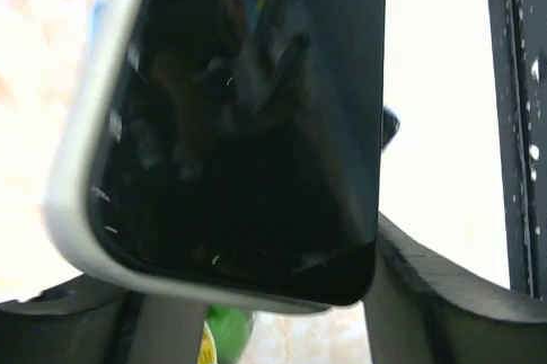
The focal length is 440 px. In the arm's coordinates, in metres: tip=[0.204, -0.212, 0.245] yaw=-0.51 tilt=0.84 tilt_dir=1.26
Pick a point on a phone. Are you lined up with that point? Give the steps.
Phone: at (213, 178)
Spot straight below the gripper: (346, 169)
Error right in the image ≈ 0.004 m
Error up in the image ≈ 0.019 m, ignoring height (the point only appears below the landing spot because of the viewpoint)
Image right, in the arm's axes = (cos(yaw), sin(yaw)) = (cos(-0.51), sin(-0.51)) = (0.873, -0.488)
Image up, in the arm's axes = (-sin(yaw), cos(yaw)) = (0.488, 0.873)
Move = error right · image right + error up · image up = 0.004 · (0.873, -0.488) + 0.019 · (0.488, 0.873) = (0.013, 0.015) m
New position = tip + move = (0.204, -0.212) + (0.013, 0.015) = (0.217, -0.197) m
Distance to move = √(0.013² + 0.015²) = 0.01985 m
Lined up (within 0.02 m)? 0.01985 < 0.02, so yes
